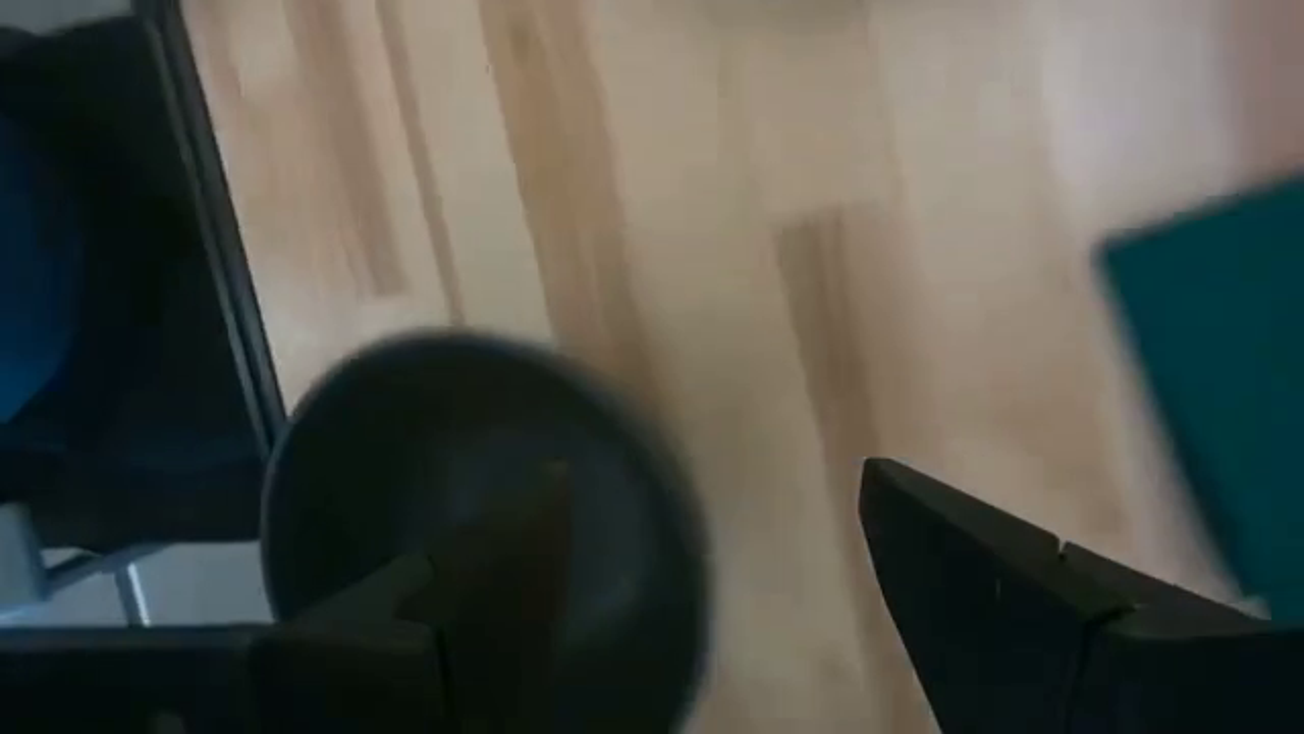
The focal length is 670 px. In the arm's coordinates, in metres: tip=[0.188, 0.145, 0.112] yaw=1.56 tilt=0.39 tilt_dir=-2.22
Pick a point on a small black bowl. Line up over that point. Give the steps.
Small black bowl: pixel (428, 431)
Going straight down, the gripper lands at: (802, 380)
Gap right in the image ≈ -0.144 m
Gap up in the image ≈ -0.025 m
Image right, in the arm's axes = (cos(yaw), sin(yaw)) = (cos(1.56), sin(1.56)) = (0.011, 1.000)
Image up, in the arm's axes = (-sin(yaw), cos(yaw)) = (-1.000, 0.011)
Move = gap right * image right + gap up * image up = -0.144 * (0.011, 1.000) + (-0.025) * (-1.000, 0.011) = (0.023, -0.144) m
New position = tip + move = (0.188, 0.145) + (0.023, -0.144) = (0.211, 0.001) m
Length of the move = sqrt(0.023^2 + (-0.144)^2) = 0.146 m
Lined up to begin with (within 0.02 m)? 0.146 >= 0.02, so no
